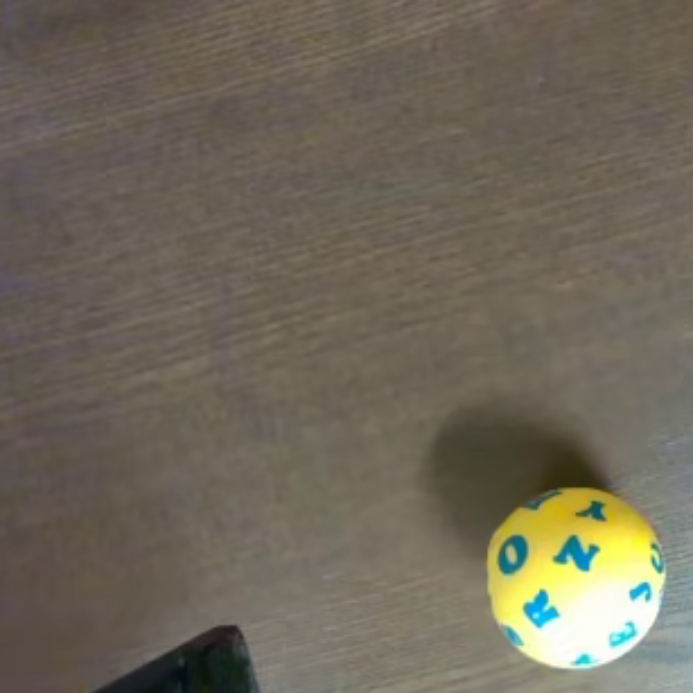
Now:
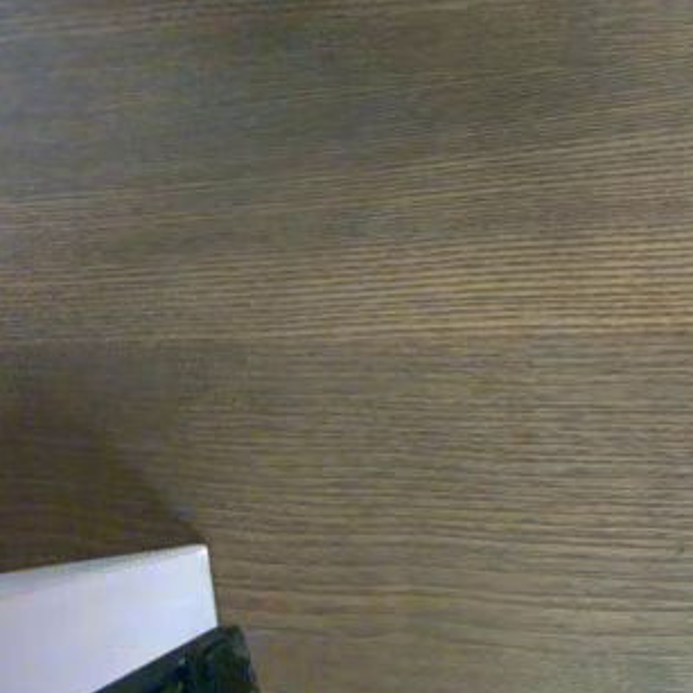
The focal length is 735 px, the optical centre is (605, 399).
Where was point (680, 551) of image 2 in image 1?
[226, 293]
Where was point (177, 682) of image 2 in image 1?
on the gripper
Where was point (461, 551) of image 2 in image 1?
[46, 352]
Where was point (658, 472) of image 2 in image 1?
[186, 236]
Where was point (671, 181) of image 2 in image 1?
out of view
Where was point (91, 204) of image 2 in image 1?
out of view
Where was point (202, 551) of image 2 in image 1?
out of view
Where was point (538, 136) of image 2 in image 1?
out of view
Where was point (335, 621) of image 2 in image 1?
out of view
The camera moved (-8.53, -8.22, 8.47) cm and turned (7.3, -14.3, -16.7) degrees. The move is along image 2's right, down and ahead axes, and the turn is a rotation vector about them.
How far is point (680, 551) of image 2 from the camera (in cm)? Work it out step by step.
In image 1: (226, 293)
Lens distortion: small
Corrected for the turn = (226, 293) rotated by (-7.3, 14.3, 16.7) degrees = (465, 323)
Disparity in y = 323 - 551 = -228 px
Pixels from centre = 323 - 399 = -76 px
Depth = (focal length × move down - pixels from centre × move ahead) / disparity = (735 × (-8.22) - (-76) × 8.47) / (-228) = (-6041.7 - (-643.72)) / (-228) = -5397.98 / (-228) = 23.7 cm
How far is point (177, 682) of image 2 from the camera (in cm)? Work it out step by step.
In image 1: it moves with the camera, so can't triangulate
Depth ≈ 7.7 cm
